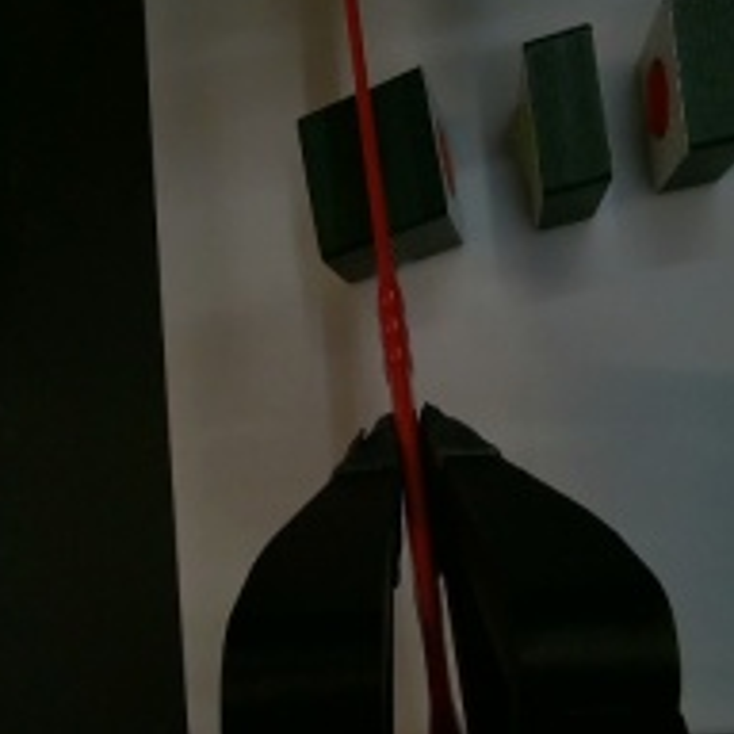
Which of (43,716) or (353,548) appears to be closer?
(353,548)

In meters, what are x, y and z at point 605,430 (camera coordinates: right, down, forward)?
(0.080, 0.016, 0.197)

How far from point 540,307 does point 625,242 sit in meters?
0.032

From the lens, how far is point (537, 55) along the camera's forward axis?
0.559 feet

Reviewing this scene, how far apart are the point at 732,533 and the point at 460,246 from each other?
11.4 centimetres

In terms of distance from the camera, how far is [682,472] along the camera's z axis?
192 mm

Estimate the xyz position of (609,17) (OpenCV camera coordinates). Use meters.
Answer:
(0.084, -0.090, 0.203)

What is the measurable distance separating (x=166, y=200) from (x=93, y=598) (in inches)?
4.68

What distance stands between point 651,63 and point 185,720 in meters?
0.236

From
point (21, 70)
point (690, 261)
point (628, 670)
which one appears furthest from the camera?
point (21, 70)

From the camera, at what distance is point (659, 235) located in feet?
0.644

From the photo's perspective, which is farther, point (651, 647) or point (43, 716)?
point (43, 716)

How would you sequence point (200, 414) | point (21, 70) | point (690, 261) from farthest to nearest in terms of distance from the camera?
point (21, 70), point (200, 414), point (690, 261)

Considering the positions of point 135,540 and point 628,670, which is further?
point 135,540

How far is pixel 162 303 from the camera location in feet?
0.763

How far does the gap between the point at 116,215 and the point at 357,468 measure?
171mm

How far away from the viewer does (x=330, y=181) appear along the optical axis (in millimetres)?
188

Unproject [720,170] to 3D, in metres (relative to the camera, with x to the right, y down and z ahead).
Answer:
(0.111, -0.046, 0.182)

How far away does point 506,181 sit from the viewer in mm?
208

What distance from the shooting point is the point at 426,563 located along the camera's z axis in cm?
11.0

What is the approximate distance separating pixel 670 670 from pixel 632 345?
0.465 feet

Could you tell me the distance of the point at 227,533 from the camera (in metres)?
0.223

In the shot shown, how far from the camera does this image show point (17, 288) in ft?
0.808
